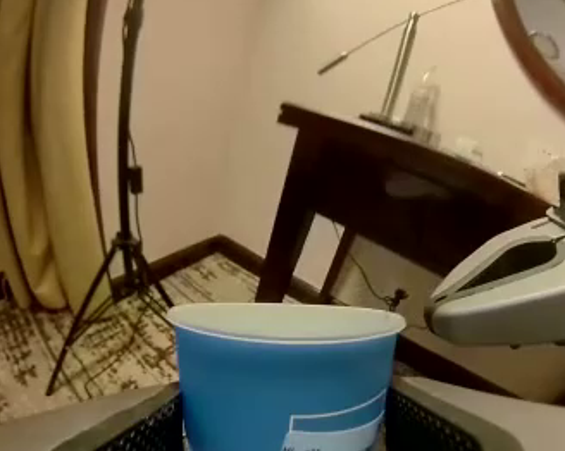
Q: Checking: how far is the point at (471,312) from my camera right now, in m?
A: 0.105 m
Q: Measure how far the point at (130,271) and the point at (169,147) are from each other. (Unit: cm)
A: 47.3 cm
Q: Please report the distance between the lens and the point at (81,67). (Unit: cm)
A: 46.0 cm
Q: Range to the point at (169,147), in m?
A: 0.836 m
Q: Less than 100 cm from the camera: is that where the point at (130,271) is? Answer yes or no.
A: Yes
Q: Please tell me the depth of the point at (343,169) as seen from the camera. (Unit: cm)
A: 29.8 cm
